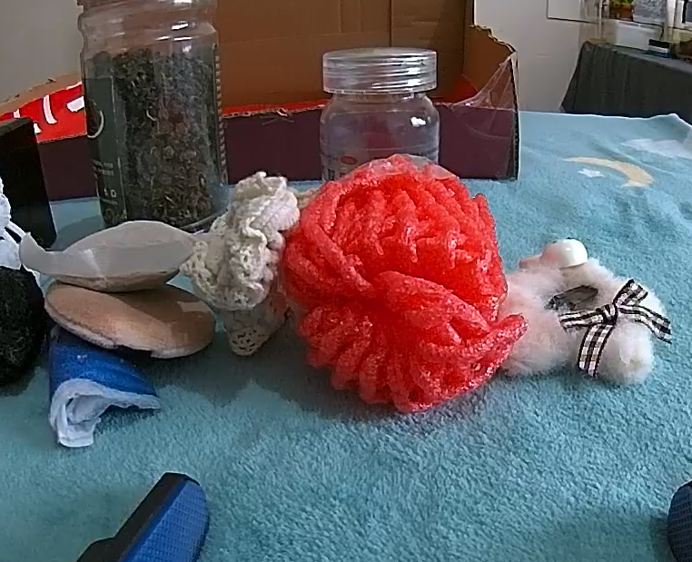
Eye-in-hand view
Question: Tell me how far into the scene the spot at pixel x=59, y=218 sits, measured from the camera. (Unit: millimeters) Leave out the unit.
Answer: 300

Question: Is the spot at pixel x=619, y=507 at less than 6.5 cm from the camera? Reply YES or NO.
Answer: NO

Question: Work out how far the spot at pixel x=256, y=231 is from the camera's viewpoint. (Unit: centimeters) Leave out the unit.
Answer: 13.0

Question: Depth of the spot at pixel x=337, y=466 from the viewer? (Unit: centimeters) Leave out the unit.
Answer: 12.2

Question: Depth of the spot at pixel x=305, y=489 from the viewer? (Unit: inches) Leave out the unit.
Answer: 4.5

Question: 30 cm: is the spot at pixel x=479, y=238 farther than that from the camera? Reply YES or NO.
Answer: NO

